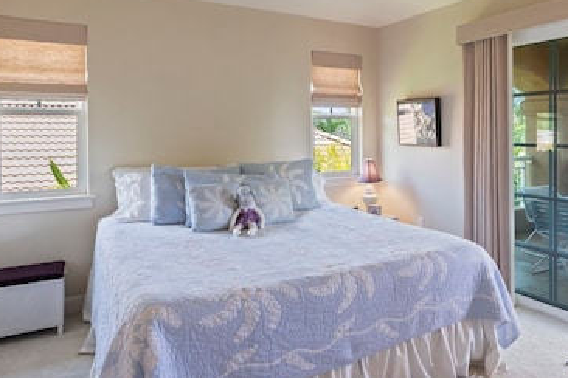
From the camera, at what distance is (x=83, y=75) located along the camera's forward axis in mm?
3486

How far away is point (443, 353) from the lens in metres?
2.31

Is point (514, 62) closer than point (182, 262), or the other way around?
point (182, 262)

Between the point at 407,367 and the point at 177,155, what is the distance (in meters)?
2.51

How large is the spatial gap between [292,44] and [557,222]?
2808mm

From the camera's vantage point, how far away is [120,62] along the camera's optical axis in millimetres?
3567

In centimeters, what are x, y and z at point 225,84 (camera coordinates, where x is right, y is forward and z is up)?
(-51, 395, 97)

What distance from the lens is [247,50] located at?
399 centimetres

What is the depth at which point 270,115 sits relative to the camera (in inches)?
163

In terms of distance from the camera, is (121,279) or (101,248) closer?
(121,279)

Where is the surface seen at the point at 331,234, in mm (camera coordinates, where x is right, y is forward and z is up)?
(308, 2731, -272)

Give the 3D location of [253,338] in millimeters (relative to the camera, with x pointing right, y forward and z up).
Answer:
(-106, 1850, -585)

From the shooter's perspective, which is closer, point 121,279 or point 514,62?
point 121,279

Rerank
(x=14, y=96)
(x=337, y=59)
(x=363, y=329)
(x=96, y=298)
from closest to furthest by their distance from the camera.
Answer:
(x=363, y=329), (x=96, y=298), (x=14, y=96), (x=337, y=59)

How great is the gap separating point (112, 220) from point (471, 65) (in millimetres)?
3042

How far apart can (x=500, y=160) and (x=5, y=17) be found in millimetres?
3810

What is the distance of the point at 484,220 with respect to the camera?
11.2 feet

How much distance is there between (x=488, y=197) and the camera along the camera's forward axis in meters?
3.35

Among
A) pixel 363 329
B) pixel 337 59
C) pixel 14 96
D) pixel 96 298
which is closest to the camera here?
pixel 363 329

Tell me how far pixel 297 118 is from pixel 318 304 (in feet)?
8.47

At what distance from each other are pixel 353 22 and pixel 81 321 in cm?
357

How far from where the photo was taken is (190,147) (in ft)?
12.7

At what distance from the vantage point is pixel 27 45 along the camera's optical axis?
11.0ft
